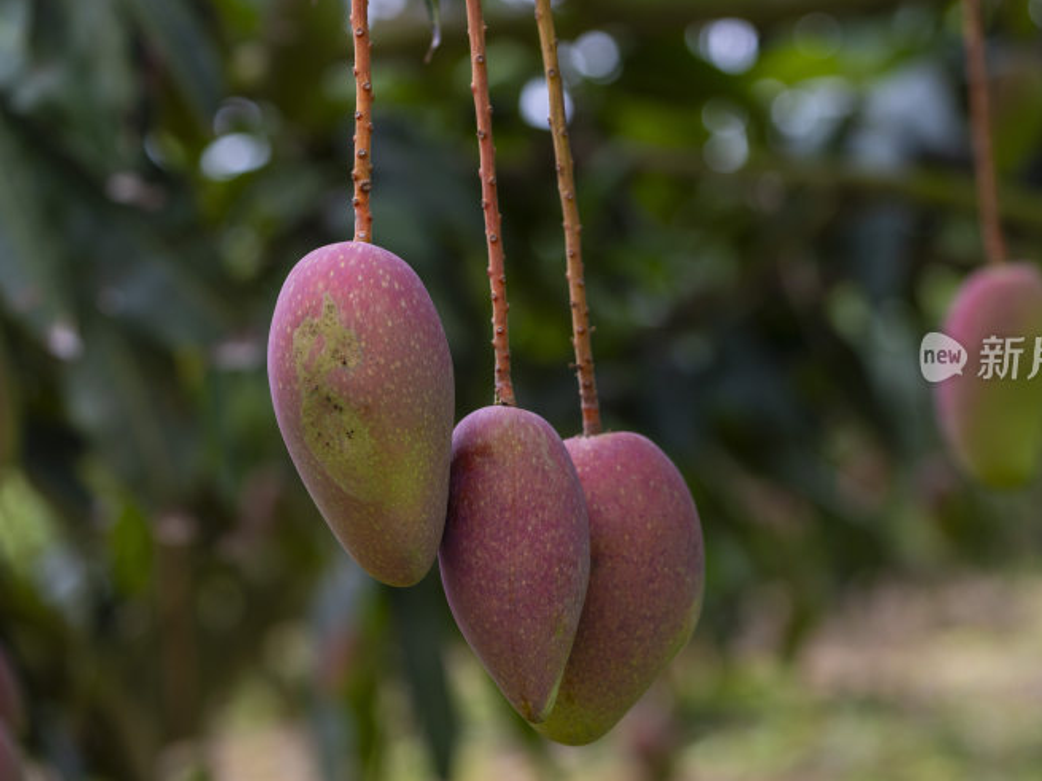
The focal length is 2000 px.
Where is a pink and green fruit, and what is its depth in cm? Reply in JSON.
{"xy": [365, 404], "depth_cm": 66.3}
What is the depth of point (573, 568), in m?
0.685
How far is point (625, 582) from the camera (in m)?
0.714
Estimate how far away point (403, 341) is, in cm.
67.2
